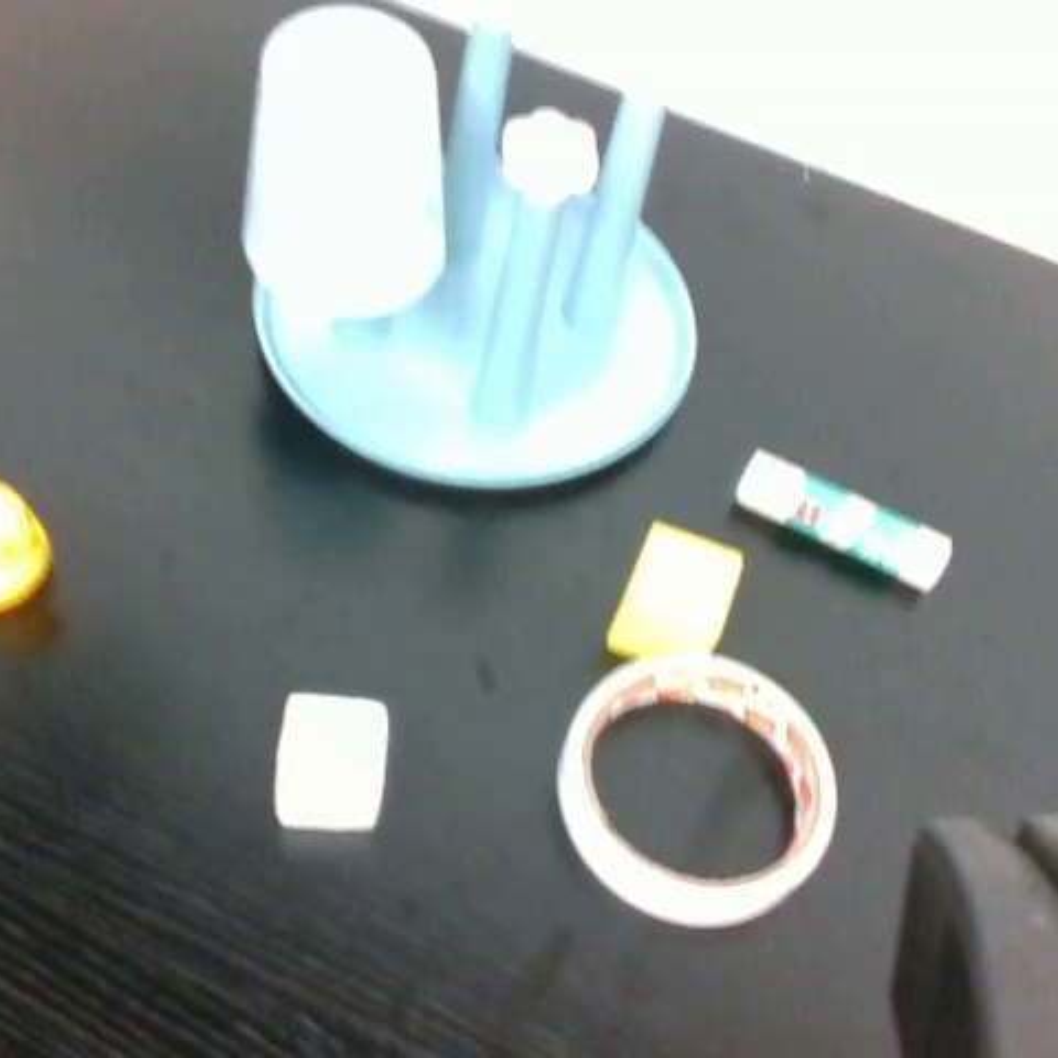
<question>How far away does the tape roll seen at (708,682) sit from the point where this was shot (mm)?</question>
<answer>About 485 mm</answer>
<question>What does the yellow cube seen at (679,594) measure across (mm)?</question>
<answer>About 36 mm</answer>
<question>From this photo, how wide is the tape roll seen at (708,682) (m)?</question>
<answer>About 0.095 m</answer>
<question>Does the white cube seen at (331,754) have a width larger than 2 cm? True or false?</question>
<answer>True</answer>
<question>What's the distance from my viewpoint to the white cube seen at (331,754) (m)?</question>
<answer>About 0.442 m</answer>
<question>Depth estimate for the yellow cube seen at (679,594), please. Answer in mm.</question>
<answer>About 479 mm</answer>
